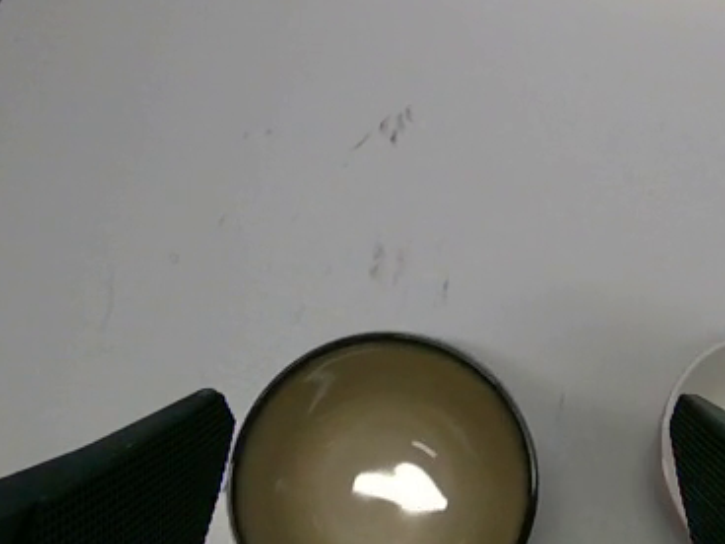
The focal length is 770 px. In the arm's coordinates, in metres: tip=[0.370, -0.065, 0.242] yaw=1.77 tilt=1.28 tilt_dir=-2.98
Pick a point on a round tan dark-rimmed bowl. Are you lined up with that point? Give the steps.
Round tan dark-rimmed bowl: pixel (383, 497)
Where the gripper would land if lowered vertically: (413, 539)
Error right in the image ≈ -0.015 m
Error up in the image ≈ 0.018 m
Image right, in the arm's axes = (cos(yaw), sin(yaw)) = (cos(1.77), sin(1.77)) = (-0.198, 0.980)
Image up, in the arm's axes = (-sin(yaw), cos(yaw)) = (-0.980, -0.198)
Move = error right × image right + error up × image up = -0.015 × (-0.198, 0.980) + 0.018 × (-0.980, -0.198) = (-0.015, -0.018) m
Goal = tip + move = (0.370, -0.065) + (-0.015, -0.018) = (0.355, -0.083) m
Distance to move = √((-0.015)² + (-0.018)²) = 0.023 m
Lined up (within 0.02 m)? 0.023 ≥ 0.02, so no
